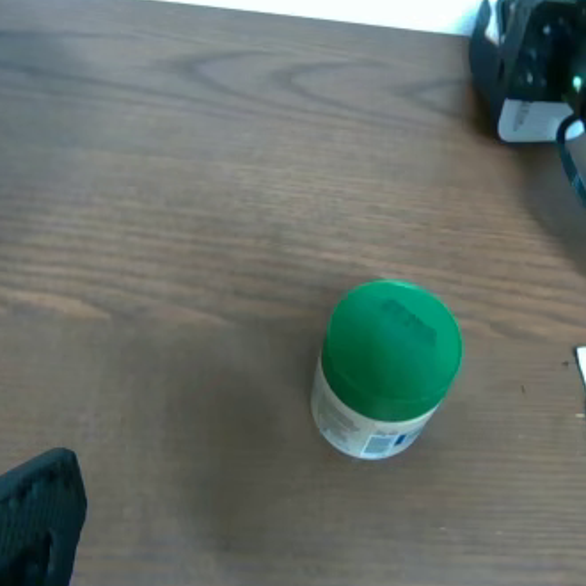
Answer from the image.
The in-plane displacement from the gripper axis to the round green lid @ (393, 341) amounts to 0.019 metres to the right and 0.073 metres down.
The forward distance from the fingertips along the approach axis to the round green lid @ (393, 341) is 0.159 metres.
